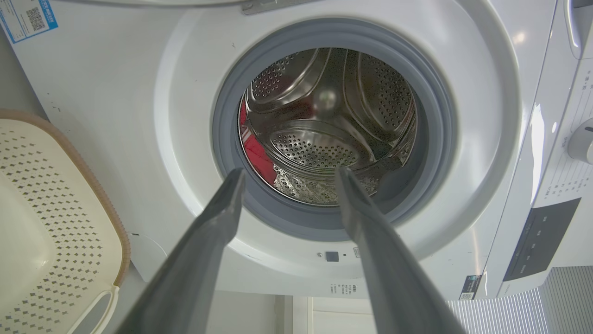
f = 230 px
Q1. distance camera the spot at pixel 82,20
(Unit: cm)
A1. Approximately 28.4cm.

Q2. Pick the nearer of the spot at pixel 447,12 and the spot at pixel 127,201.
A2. The spot at pixel 447,12.

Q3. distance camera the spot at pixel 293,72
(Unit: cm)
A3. Approximately 64.7cm.

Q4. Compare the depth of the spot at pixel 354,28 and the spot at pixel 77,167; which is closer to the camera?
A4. The spot at pixel 354,28.

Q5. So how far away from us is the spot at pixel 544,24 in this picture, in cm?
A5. Approximately 21.6cm.

